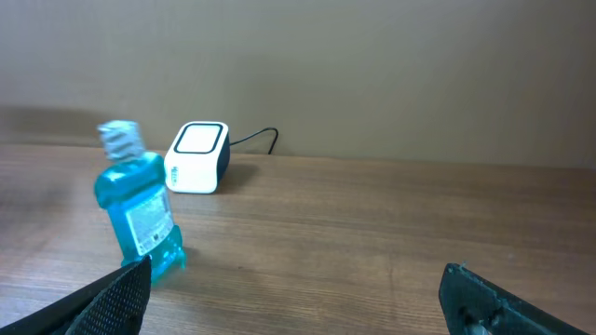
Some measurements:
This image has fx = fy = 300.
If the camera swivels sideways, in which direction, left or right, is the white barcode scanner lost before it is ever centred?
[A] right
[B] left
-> [A]
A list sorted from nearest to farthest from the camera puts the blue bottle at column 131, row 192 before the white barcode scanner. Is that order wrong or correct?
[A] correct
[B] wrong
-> [A]
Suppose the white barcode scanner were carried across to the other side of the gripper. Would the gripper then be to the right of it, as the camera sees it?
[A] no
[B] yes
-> [A]
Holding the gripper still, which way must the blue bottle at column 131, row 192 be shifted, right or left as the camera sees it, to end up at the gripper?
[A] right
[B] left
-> [A]
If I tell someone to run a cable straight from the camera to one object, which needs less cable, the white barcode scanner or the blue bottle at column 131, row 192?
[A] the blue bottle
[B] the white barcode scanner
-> [A]
